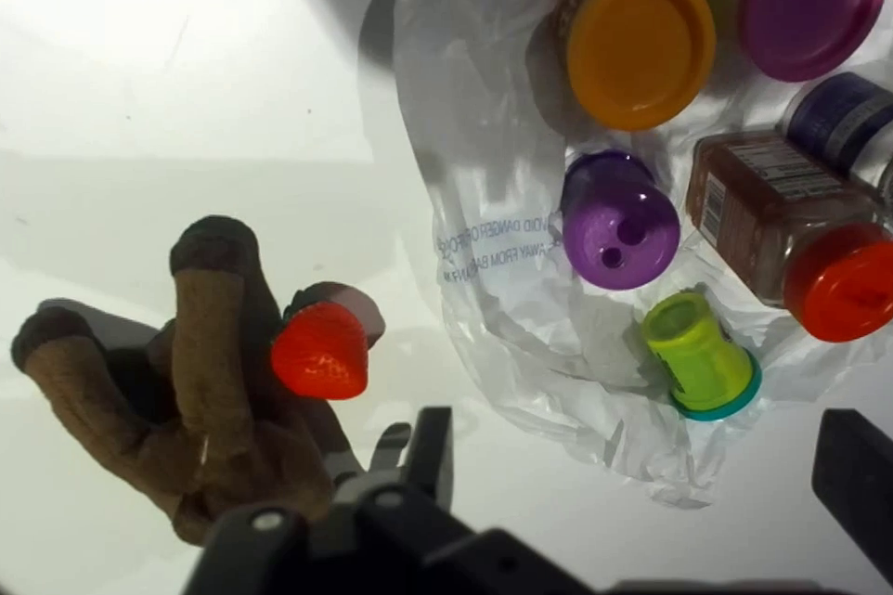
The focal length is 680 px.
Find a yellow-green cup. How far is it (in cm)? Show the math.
Location: (701, 358)
Edges: (654, 305), (737, 411)
Span in the image = √((737 − 654)² + (411 − 305)²) = 135 px
True span ≈ 7.0 cm
Depth = focal length × true span / span in the image = 680 × 7.0 / 135 = 35.3 cm
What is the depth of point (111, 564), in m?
0.415
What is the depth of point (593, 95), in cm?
23.1
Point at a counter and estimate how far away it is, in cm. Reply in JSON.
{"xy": [543, 492], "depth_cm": 45.7}
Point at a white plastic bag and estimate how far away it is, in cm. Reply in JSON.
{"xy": [562, 371], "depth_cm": 30.0}
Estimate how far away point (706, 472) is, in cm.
37.2
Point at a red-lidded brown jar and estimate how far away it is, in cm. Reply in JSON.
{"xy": [776, 221], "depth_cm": 25.5}
